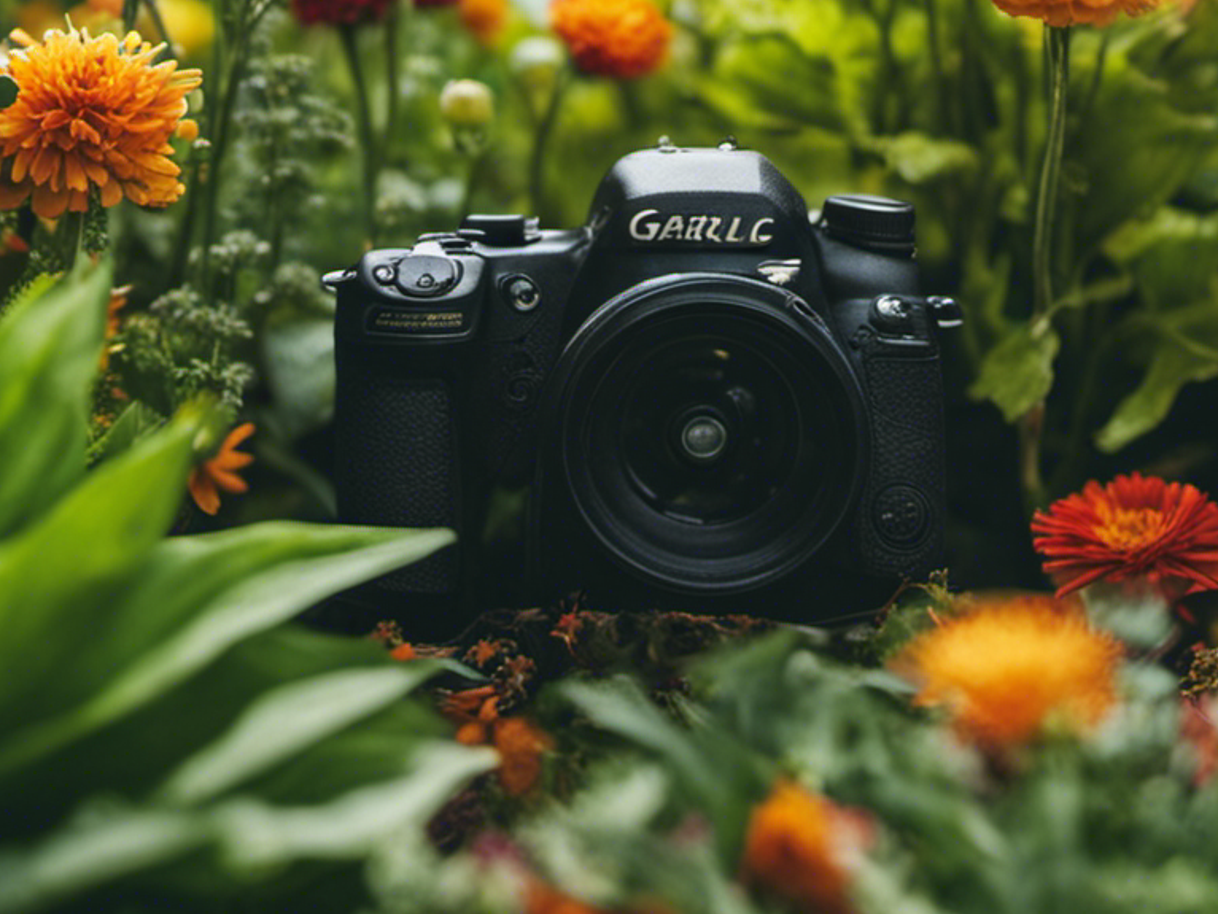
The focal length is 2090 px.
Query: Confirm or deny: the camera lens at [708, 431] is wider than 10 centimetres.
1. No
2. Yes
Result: 1
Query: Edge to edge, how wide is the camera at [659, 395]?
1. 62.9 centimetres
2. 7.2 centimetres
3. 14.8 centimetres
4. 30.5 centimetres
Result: 3
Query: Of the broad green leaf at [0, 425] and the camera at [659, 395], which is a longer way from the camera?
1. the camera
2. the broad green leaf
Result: 1
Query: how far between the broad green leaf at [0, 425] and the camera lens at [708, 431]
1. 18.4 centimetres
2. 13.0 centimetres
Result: 1
